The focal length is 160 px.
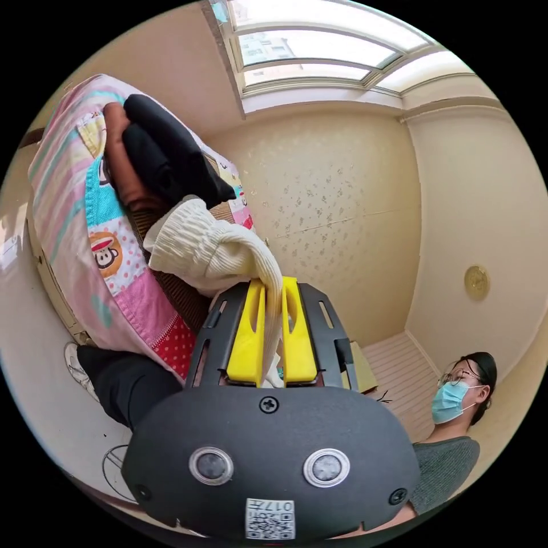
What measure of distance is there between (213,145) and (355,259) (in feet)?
8.16

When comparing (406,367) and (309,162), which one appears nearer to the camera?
(309,162)

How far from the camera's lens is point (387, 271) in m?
2.33

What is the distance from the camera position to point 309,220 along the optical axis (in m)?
1.96

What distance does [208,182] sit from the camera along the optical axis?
0.35m

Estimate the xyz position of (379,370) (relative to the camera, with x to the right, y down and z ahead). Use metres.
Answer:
(2.060, 1.810, 2.521)

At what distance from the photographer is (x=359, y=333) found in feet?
9.61

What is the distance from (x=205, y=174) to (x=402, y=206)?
107.06 inches

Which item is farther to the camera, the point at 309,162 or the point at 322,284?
the point at 322,284

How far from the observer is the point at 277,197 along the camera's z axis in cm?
181.6

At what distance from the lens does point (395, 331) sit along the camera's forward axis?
119.02 inches

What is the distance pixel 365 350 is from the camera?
9.897 ft

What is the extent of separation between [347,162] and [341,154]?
0.13 metres

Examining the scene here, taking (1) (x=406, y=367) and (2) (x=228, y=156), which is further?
(1) (x=406, y=367)

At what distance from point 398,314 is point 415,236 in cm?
164.8

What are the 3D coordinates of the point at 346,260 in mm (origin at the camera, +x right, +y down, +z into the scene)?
(1017, -295, 2222)

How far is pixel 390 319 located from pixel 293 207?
9.690 ft

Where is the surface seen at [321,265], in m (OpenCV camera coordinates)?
(0.634, -0.207, 2.252)

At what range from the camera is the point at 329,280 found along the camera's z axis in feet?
7.76

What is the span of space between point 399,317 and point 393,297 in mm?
713

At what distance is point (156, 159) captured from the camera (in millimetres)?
198
